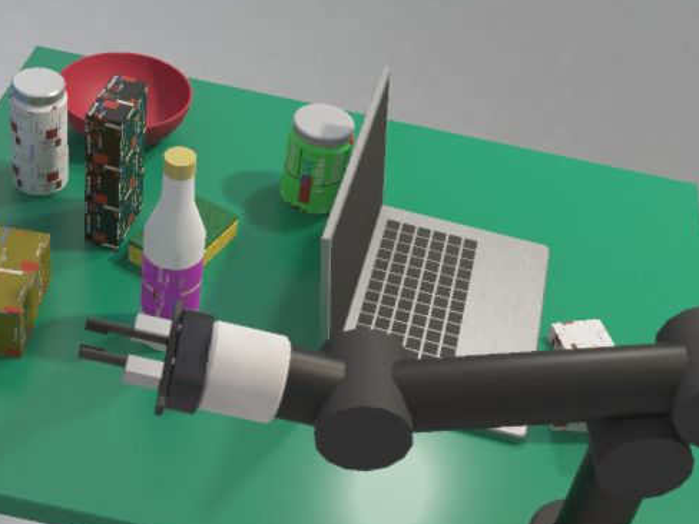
Check whether the distance from the camera to the jar seen at [317, 158] is below 0.95 m. Answer yes or no.
no
So how far is the laptop seen at [424, 269] from the point at [526, 347] in meters?
0.15 m
Between the point at [151, 116] and the point at [43, 112], what's closest to the camera?
the point at [43, 112]
Which is nearest the camera out of the point at [133, 226] and the point at [65, 468]?
the point at [65, 468]
